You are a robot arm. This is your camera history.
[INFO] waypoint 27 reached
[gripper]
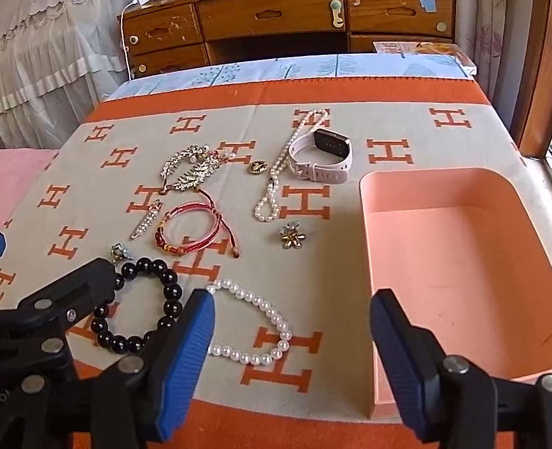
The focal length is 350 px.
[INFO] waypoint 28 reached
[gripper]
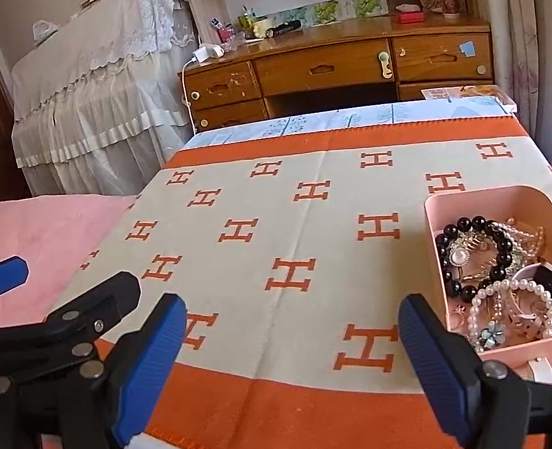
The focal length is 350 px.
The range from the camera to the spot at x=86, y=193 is 177 cm.
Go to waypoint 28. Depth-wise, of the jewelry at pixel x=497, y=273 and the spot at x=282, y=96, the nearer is the jewelry at pixel x=497, y=273.
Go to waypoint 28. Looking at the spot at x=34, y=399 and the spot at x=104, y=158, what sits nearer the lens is the spot at x=34, y=399.
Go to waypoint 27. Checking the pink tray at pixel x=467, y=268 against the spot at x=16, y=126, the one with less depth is the pink tray at pixel x=467, y=268.
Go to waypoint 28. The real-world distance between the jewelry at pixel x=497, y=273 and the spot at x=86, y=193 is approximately 198 cm.
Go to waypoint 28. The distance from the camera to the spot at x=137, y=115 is 137 cm.
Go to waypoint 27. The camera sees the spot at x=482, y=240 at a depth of 25 cm.
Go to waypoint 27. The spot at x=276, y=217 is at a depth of 32 cm.
